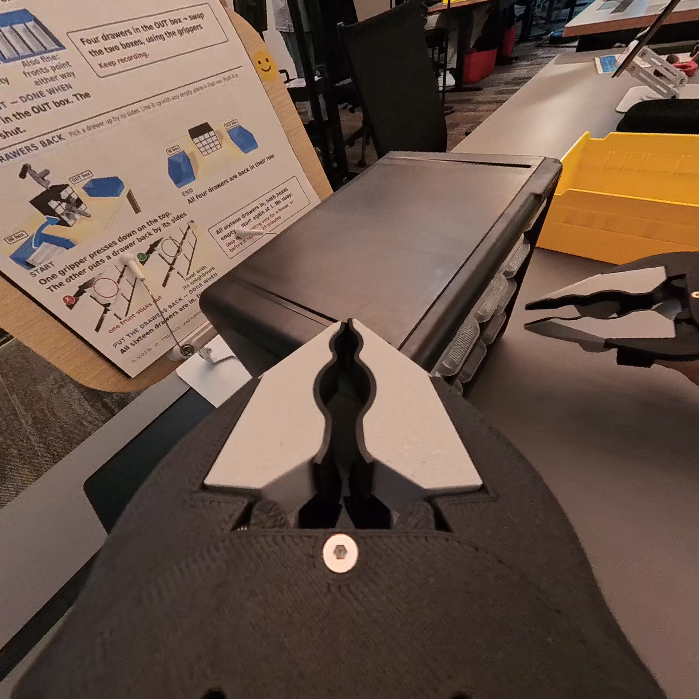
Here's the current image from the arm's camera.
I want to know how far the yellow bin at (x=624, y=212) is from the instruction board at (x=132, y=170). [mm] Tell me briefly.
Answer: Just about 560 mm.
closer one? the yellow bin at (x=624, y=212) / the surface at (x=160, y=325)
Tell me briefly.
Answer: It's the surface at (x=160, y=325).
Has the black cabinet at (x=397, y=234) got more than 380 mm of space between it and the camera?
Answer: No.
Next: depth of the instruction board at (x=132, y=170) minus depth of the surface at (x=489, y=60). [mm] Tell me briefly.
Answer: About -3321 mm.
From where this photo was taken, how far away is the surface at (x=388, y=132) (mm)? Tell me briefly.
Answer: Roughly 857 mm from the viewpoint.
